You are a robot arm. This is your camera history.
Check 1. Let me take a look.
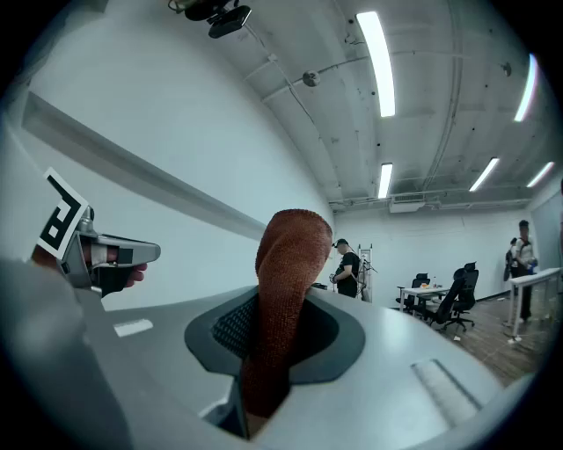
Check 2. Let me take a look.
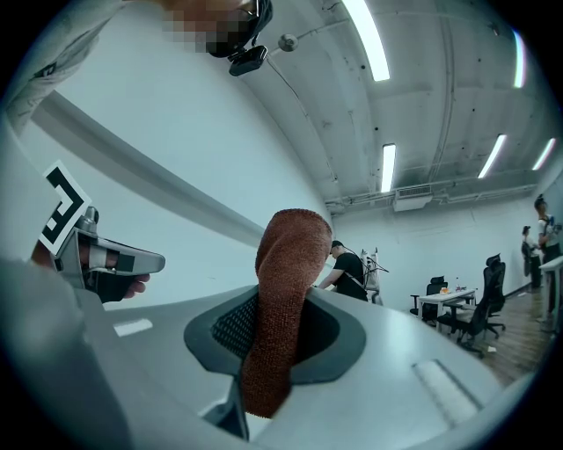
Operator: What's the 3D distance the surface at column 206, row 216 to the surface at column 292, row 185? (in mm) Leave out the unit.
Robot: 1281
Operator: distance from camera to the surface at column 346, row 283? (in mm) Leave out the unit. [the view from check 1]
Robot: 1694
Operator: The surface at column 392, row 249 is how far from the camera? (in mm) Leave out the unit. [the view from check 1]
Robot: 3060
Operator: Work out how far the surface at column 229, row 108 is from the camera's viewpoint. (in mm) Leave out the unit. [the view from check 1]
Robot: 1023
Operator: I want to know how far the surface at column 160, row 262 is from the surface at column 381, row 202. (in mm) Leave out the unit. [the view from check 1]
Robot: 4770
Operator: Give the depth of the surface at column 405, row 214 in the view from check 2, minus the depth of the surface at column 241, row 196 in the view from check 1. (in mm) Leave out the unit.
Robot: 1642
